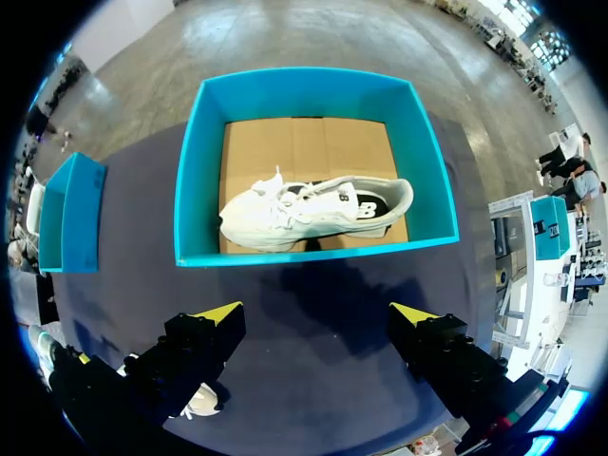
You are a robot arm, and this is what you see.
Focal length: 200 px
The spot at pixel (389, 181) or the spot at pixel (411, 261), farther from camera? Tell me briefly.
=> It's the spot at pixel (411, 261).
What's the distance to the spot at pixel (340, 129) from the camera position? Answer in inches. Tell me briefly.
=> The depth is 14.8 inches.
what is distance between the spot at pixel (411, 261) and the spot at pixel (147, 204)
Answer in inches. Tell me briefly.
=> I'd say 22.6 inches.
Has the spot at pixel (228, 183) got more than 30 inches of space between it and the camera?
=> no
